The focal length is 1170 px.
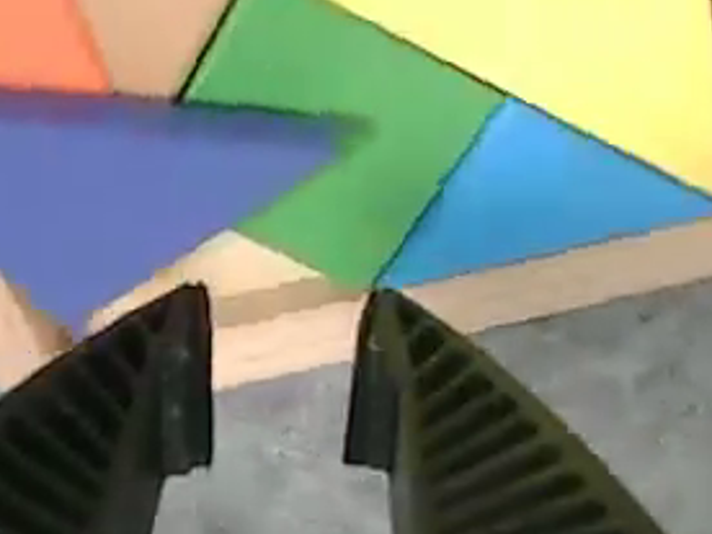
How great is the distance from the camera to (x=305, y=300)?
179mm

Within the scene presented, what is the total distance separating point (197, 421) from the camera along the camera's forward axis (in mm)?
117

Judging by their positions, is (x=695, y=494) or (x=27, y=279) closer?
(x=27, y=279)

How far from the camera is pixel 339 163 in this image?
15.8 cm

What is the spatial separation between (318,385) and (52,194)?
5.7 cm

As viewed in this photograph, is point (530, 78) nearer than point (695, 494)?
Yes

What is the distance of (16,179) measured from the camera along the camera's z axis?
0.155 meters

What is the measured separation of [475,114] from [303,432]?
0.223 ft

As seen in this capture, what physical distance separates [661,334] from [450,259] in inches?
1.58

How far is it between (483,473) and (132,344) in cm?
3.7

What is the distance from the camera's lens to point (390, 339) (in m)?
0.124

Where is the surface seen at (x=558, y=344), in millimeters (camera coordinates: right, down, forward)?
(31, 12, 189)

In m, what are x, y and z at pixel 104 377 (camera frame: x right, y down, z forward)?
(-0.024, 0.011, 0.114)

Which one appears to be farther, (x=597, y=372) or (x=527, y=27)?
(x=597, y=372)

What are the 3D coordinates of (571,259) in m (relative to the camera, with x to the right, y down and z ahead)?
(0.031, -0.001, 0.172)

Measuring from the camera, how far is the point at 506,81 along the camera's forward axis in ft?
0.509

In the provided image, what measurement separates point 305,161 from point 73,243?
3.6 centimetres

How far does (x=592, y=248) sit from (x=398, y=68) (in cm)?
4.1

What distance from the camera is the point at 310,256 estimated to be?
16.6cm

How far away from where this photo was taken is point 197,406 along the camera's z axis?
0.117 metres

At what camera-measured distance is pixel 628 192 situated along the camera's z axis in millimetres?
166
